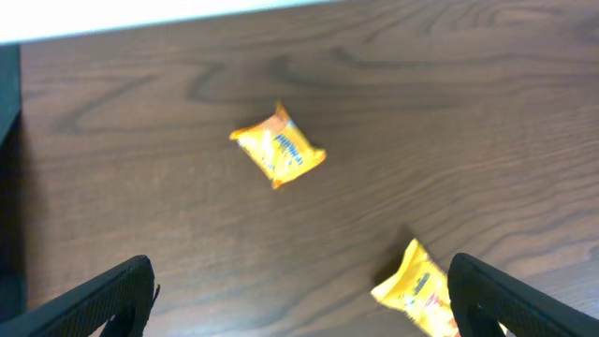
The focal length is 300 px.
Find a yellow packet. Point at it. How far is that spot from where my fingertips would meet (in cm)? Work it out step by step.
Where the fingertips would meet: at (295, 278), depth ≈ 9.5 cm
Yellow packet: at (279, 153), depth ≈ 29.1 cm
Ahead = object depth − fingertip depth = 29.1 − 9.5 = 19.6 cm
Right of the fingertips ≈ -1.6 cm
Down from the fingertips ≈ -4.7 cm
Total distance = √(ahead² + right² + down²) = √(19.6² + (-1.6)² + (-4.7)²) = 20.2 cm
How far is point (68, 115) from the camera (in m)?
0.312
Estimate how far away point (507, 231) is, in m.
0.316
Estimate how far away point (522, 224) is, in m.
0.319
